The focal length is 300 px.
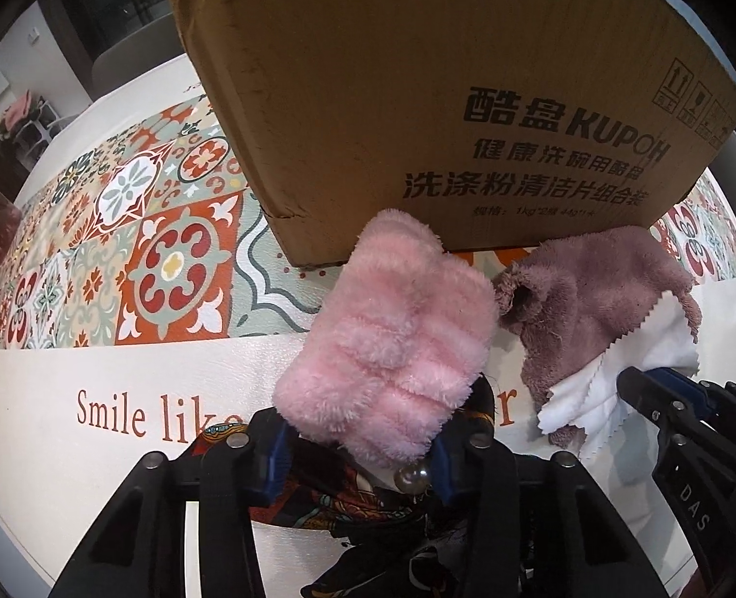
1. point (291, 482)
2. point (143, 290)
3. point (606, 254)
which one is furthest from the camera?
point (143, 290)

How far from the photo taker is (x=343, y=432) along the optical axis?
7.9 centimetres

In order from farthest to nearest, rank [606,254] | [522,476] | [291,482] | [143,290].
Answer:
1. [143,290]
2. [606,254]
3. [291,482]
4. [522,476]

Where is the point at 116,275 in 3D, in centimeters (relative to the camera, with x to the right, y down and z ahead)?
(-18.4, -2.0, 16.1)

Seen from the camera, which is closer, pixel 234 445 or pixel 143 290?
pixel 234 445

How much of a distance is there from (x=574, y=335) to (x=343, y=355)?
0.397ft

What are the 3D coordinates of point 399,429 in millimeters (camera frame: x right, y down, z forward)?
(9, 38, 80)

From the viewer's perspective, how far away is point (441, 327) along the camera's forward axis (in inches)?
3.30

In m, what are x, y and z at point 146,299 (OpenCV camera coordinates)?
(-0.141, -0.001, 0.152)

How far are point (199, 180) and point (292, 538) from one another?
9.36 inches

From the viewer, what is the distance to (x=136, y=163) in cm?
20.9

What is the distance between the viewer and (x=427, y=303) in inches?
3.30

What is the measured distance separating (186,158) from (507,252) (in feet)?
0.83

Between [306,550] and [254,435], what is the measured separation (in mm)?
80

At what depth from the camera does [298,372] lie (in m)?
0.08

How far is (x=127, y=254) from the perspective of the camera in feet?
0.55

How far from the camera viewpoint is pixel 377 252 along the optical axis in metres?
0.08

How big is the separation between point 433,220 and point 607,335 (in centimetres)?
11.2

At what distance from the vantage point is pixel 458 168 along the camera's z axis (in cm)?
9.0

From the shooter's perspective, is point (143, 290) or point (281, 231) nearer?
point (281, 231)

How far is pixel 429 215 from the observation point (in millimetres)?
115

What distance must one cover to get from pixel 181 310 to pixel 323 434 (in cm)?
12.2
